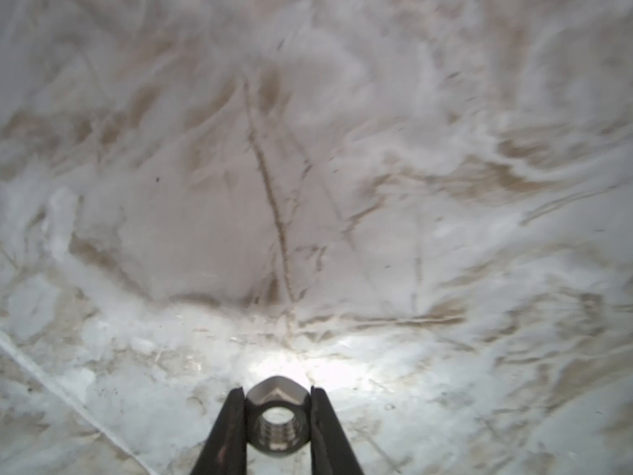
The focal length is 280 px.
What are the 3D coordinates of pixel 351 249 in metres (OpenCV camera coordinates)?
(0.015, 0.005, 0.127)

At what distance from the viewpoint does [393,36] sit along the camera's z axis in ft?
0.38

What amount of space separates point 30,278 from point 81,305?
24 mm

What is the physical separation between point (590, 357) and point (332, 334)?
0.13 meters

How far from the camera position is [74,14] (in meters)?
0.10

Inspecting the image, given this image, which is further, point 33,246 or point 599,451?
point 599,451

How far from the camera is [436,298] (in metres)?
0.14

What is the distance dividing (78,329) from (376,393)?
0.15 m

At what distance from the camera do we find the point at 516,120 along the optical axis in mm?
129

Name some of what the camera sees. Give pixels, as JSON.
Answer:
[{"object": "shiny silver hex nut", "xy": [277, 421]}]

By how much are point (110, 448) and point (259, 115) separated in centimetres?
16.9

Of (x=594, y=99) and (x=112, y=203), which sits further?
(x=594, y=99)

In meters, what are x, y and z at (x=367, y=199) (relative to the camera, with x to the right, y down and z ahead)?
(0.021, -0.015, 0.125)

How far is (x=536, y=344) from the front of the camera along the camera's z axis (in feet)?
0.48

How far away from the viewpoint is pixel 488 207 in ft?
0.44

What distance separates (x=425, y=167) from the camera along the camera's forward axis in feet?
0.41

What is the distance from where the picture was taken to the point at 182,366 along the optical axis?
124 mm

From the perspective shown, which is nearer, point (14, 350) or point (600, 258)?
point (14, 350)
